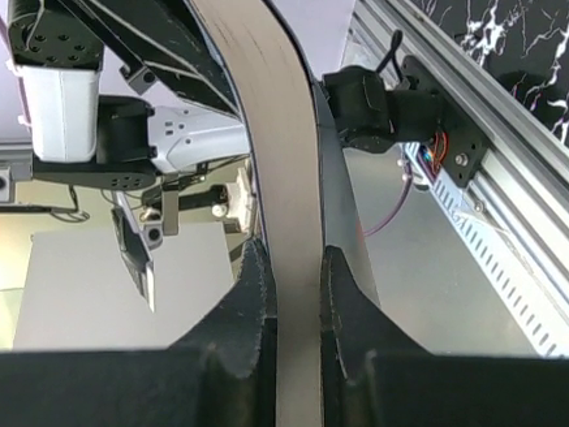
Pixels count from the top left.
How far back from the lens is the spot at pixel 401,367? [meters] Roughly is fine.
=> About 0.04 m.
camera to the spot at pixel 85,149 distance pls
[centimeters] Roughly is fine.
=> Looks like 50 cm.
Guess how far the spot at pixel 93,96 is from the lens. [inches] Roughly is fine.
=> 16 in.
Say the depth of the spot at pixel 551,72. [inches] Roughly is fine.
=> I'd say 17 in.
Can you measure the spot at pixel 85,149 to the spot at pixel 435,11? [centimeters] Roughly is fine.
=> Approximately 43 cm.
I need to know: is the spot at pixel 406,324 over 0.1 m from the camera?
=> nope
